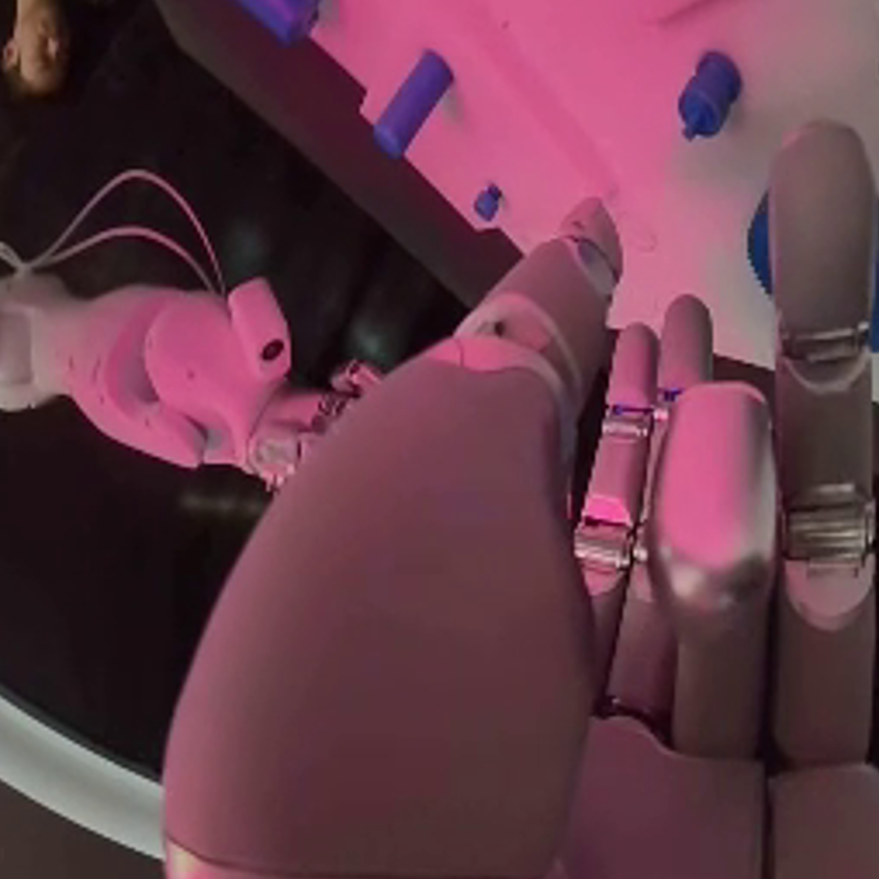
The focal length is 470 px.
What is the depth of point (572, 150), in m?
0.181
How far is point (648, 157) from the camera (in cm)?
16.7
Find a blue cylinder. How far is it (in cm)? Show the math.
Position in the image: (403, 115)
Edge pixels: (384, 146), (442, 60)
Apparent span = √((442 - 384)² + (146 - 60)²) = 104 px
Real span ≈ 3.8 cm
Distance = focal length · real span / apparent span = 470 · 3.8 / 104 = 17.2 cm
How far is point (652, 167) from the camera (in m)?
0.171
